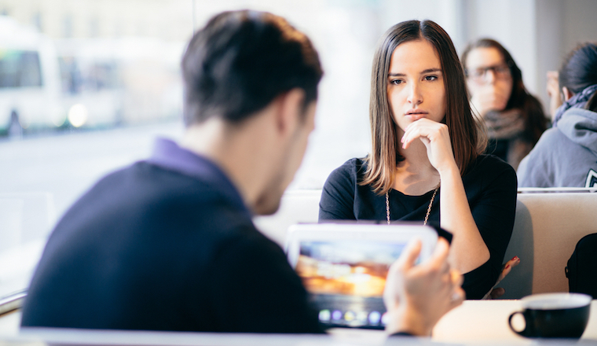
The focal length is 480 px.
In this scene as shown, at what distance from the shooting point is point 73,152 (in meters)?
4.10

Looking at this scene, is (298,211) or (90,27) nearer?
(298,211)

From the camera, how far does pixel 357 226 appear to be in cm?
63

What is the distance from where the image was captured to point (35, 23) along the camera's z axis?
3250mm

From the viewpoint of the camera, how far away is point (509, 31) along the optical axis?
3.99 meters

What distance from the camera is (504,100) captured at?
2.50m

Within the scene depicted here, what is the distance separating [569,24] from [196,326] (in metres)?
4.31

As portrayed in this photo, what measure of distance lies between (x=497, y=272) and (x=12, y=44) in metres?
3.86

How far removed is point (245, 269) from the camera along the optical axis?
452 mm

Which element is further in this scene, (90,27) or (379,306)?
(90,27)

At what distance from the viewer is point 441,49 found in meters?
1.31

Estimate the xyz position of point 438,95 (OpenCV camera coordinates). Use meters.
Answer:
(0.38, -0.21, 1.30)

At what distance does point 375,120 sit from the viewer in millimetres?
1384

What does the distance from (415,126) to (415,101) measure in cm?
7

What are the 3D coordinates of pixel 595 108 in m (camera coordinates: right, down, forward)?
(1.04, -0.23, 1.69)

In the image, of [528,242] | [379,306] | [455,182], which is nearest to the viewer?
[379,306]

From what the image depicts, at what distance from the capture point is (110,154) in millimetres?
4586

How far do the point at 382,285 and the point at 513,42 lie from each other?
393 cm

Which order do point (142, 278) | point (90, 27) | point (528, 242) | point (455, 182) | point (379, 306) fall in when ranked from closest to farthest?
1. point (142, 278)
2. point (379, 306)
3. point (455, 182)
4. point (528, 242)
5. point (90, 27)

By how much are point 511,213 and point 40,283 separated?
3.65ft

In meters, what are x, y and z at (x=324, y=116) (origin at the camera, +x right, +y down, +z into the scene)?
(0.24, -0.53, 4.56)

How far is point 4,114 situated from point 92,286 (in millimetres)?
4346

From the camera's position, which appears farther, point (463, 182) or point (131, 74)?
point (131, 74)
